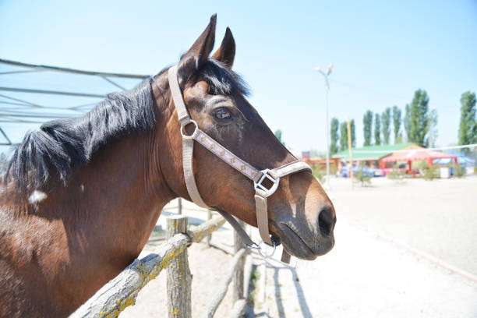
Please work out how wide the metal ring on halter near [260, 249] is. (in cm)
4.4cm.
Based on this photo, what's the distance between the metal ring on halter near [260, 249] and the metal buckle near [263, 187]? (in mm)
218mm.
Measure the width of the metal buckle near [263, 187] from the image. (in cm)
6.1cm.
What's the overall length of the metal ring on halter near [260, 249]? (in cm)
8.0cm.
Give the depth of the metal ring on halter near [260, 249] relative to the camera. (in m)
0.763m.
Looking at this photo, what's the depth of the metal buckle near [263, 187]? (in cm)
65.2cm.
